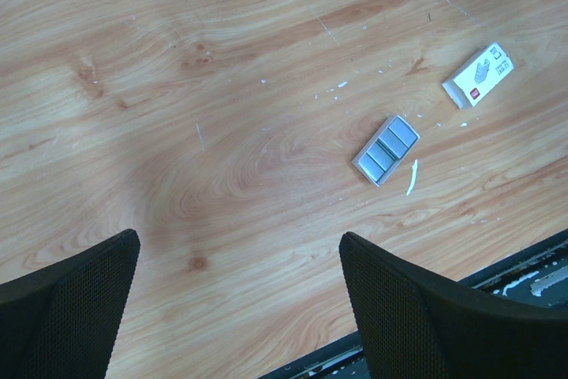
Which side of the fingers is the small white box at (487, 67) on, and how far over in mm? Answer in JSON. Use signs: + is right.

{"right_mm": 217}

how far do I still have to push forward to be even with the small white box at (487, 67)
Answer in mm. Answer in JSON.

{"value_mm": 200}

